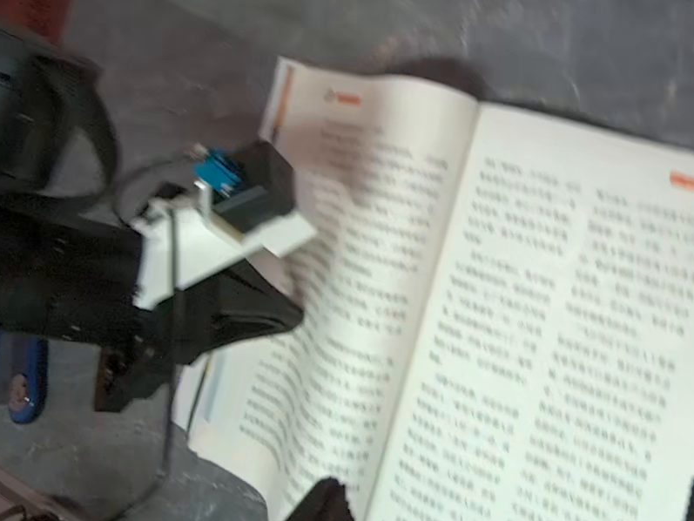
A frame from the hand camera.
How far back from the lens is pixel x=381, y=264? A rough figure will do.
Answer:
It's roughly 36cm from the lens.
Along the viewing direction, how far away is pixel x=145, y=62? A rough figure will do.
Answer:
Approximately 57cm.
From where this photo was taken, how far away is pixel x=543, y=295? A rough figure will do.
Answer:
Maybe 31cm.
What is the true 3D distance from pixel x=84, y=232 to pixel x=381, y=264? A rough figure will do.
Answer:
About 15cm.
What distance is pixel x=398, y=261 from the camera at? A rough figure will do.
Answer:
36cm or so.
